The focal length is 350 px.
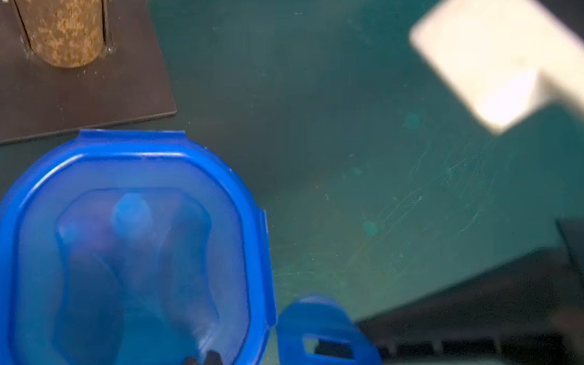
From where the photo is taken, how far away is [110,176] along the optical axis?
0.301ft

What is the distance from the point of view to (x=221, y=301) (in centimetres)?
10.1

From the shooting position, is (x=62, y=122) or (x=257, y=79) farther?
(x=257, y=79)

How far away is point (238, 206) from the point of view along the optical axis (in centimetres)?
10.3

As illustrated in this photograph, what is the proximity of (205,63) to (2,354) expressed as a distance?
24.9cm

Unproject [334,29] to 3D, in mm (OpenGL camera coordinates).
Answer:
(37, 138, -357)

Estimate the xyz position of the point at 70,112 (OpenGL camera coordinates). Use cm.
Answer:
(-15.5, 4.5, -21.9)

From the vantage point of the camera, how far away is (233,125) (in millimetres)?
281

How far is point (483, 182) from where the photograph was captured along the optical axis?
0.387 meters

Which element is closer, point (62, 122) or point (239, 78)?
point (62, 122)

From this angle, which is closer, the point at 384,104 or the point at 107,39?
the point at 107,39

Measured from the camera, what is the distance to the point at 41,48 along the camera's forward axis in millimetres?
203

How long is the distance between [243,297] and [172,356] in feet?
0.079

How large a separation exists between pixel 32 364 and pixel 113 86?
0.207 metres

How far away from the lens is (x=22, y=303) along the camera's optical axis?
75mm

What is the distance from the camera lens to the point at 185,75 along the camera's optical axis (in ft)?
0.889

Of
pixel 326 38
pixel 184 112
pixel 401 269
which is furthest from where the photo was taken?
pixel 326 38

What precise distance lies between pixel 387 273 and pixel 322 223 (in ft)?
0.206

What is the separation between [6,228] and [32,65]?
200 millimetres

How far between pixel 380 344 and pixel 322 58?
10.30 inches

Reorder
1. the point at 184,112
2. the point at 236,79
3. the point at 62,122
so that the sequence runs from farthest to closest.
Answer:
the point at 236,79 → the point at 184,112 → the point at 62,122

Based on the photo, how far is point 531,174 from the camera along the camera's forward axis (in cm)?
41.9

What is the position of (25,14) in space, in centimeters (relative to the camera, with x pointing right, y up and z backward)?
(-16.0, 9.5, -17.7)
